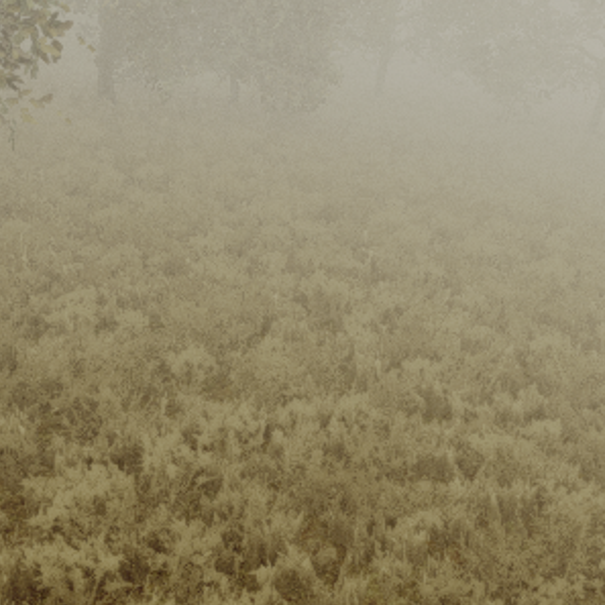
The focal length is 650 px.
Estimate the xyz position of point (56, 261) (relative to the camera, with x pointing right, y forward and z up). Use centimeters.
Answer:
(-327, 964, 58)

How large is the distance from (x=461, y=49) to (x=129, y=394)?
2778 cm

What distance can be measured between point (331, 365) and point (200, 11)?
1506cm

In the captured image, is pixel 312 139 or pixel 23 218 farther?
pixel 312 139

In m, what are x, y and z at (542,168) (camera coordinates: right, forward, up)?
(6.98, 17.89, 3.91)

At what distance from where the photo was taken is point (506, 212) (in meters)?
14.0

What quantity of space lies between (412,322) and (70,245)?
5.38 meters

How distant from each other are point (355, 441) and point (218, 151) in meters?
11.4

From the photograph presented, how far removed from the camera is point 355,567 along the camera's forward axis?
5.07m

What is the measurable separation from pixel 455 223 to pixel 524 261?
1764 millimetres

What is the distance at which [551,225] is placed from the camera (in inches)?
506

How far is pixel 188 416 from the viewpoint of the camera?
6.46m

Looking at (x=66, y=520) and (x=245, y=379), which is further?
(x=245, y=379)

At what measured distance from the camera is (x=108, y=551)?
4.78m

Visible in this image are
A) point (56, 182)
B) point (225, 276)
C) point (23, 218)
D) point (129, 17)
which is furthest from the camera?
point (129, 17)

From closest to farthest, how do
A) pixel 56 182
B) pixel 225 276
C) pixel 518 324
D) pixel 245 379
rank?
1. pixel 245 379
2. pixel 518 324
3. pixel 225 276
4. pixel 56 182

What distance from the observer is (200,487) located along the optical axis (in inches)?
221

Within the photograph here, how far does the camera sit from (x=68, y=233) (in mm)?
11115

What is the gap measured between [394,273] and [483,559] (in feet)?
19.8

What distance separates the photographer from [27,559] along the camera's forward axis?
449 cm

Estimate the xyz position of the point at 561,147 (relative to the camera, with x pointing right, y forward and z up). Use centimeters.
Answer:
(889, 2106, 533)

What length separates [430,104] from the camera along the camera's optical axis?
27.5 metres

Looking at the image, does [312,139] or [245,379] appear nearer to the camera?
[245,379]
